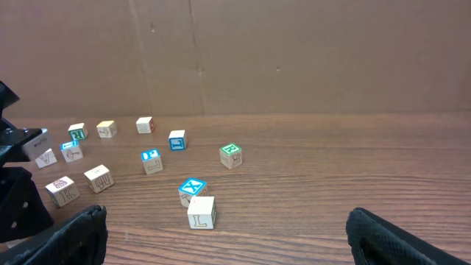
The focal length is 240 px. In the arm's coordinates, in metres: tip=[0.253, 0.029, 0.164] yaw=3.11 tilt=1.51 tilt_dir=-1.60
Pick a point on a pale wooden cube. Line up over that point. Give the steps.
Pale wooden cube: pixel (62, 191)
Going straight down, the gripper lands: below the image
Gap right in the image ≈ -0.270 m
Gap up in the image ≈ 0.204 m
Image right, in the arm's axes = (cos(yaw), sin(yaw)) = (cos(3.11), sin(3.11)) = (-1.000, 0.032)
Image up, in the arm's axes = (-sin(yaw), cos(yaw)) = (-0.032, -1.000)
Move = gap right × image right + gap up × image up = -0.270 × (-1.000, 0.032) + 0.204 × (-0.032, -1.000) = (0.263, -0.213) m
Goal = tip + move = (0.253, 0.029) + (0.263, -0.213) = (0.516, -0.184) m
Distance to move = √(0.263² + (-0.213)²) = 0.338 m
Lined up to begin with (within 0.02 m)? 0.338 ≥ 0.02, so no
